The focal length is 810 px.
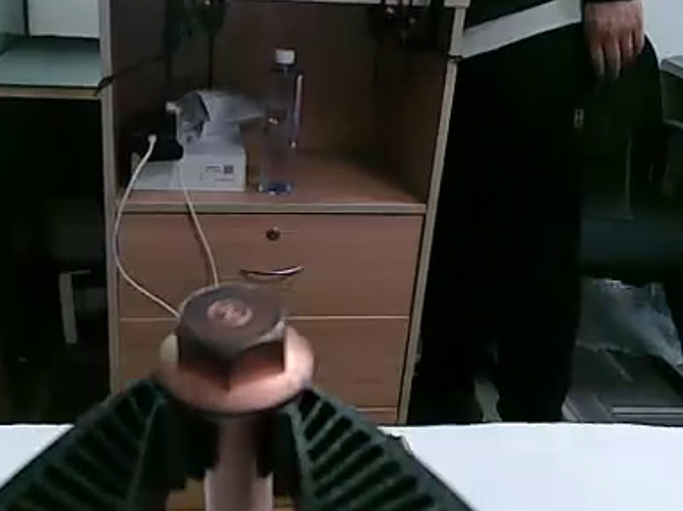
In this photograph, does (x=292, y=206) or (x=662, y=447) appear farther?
(x=292, y=206)

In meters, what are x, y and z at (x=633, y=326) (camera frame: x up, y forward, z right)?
(-0.194, 2.317, 0.802)

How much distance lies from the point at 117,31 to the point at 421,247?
0.672 meters

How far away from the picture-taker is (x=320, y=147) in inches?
67.48

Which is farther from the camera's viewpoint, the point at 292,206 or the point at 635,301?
the point at 635,301

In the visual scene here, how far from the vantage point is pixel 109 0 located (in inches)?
52.10

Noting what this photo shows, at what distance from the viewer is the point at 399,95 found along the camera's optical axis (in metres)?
1.609

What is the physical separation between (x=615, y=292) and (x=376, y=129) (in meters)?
1.133

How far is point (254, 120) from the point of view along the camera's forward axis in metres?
1.534

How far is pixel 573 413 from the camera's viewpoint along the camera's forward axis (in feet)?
6.265

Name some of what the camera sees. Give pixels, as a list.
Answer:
- copper-coloured bolt [224, 342]

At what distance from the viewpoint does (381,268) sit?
4.712 ft

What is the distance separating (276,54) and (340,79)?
0.217 meters

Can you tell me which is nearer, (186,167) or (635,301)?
(186,167)

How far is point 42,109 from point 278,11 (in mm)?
681

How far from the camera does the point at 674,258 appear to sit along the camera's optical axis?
6.032 ft

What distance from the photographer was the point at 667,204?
2.067 metres

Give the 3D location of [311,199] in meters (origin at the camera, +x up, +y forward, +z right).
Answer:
(0.099, 1.412, -0.052)
